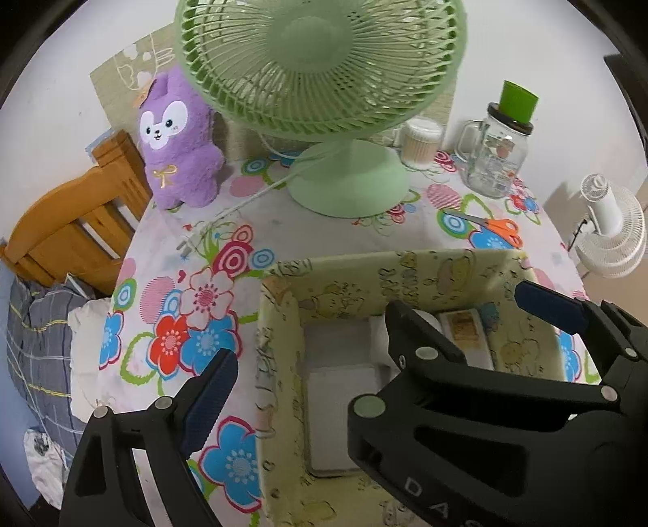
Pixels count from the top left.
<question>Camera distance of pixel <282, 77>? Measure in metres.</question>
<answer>0.123 metres</answer>
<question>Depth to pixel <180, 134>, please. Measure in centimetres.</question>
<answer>24.1 centimetres</answer>
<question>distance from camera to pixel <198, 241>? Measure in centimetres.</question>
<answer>29.5 centimetres</answer>
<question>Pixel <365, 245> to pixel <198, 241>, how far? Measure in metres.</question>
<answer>0.215 metres</answer>
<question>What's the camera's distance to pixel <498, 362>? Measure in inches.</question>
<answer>6.8 inches</answer>
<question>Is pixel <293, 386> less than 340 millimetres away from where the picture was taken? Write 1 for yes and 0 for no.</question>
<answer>1</answer>
